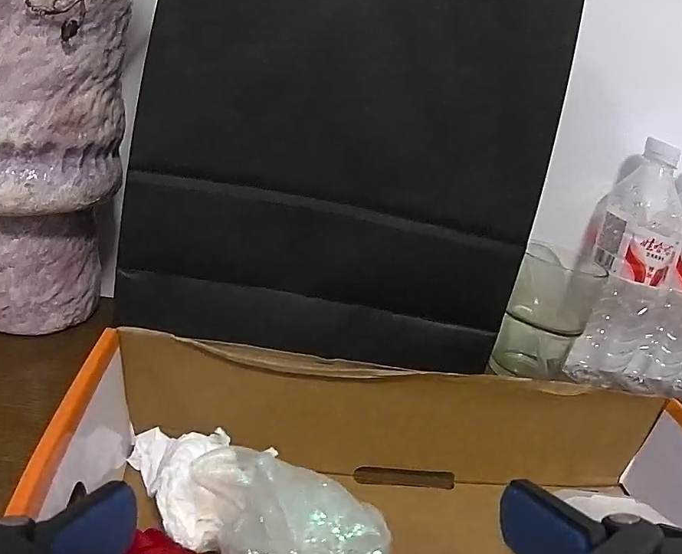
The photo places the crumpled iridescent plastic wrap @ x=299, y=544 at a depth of seventeen centimetres.
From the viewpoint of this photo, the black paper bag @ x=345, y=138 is thirty-three centimetres away.
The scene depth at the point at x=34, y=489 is fifteen centimetres.
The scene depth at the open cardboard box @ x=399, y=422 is twenty-nine centimetres.
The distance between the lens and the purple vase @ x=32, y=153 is thirty-one centimetres.
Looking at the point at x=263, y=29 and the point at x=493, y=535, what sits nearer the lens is the point at x=493, y=535.
